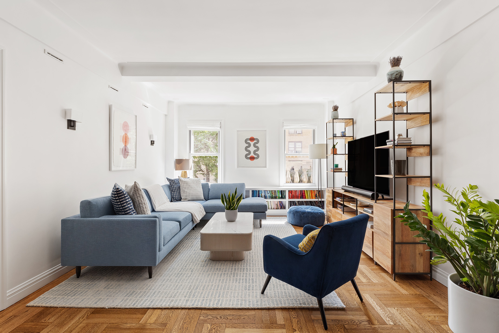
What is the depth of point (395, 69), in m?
2.713
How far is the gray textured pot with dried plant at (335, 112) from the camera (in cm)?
488.7
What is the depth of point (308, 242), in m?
2.018
